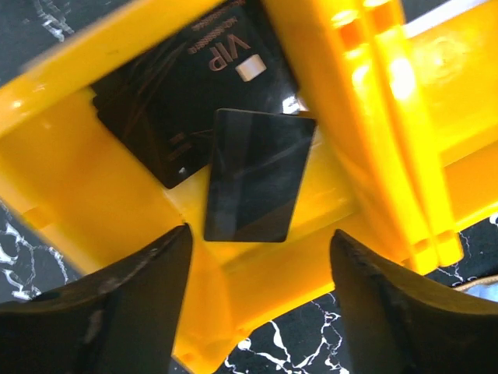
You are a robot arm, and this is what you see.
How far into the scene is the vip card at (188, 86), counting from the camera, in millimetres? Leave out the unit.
160

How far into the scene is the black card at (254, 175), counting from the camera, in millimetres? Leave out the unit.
190

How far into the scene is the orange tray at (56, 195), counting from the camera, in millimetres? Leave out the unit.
108

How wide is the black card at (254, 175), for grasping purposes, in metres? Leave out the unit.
0.052

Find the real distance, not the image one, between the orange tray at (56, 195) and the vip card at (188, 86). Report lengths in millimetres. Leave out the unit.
80

